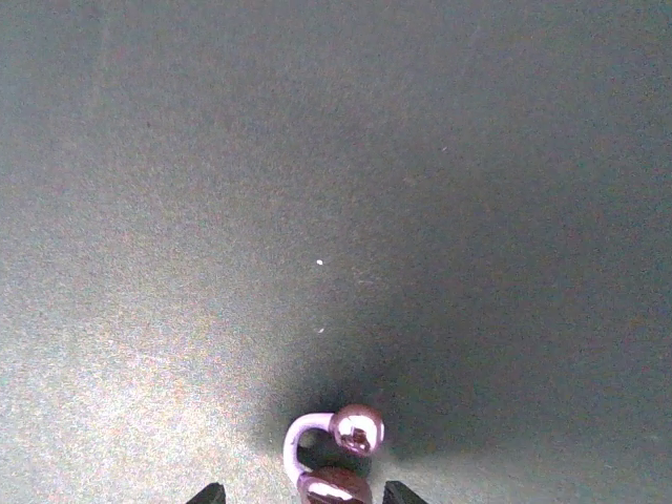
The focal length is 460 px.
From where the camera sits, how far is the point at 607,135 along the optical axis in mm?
118

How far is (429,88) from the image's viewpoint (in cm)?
12.0

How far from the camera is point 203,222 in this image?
0.408 ft

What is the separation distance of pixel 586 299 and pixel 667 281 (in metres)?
0.02

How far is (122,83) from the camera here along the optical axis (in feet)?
0.41

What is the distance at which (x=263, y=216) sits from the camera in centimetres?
12.3

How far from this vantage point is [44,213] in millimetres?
127

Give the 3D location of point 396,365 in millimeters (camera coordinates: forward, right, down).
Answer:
(123, 16, 30)

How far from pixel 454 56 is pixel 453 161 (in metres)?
0.03

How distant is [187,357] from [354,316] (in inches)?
1.92

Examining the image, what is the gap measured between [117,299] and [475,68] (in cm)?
11.6

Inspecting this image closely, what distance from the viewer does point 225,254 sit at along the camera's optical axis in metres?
0.12

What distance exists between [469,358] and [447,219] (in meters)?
0.04

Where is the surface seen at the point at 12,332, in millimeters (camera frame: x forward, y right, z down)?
(129, -98, 24)

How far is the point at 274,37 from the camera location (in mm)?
122

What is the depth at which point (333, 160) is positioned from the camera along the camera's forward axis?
0.400 ft

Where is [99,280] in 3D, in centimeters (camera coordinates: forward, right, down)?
(12.7, -6.9, 0.8)

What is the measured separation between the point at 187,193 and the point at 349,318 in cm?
5.7
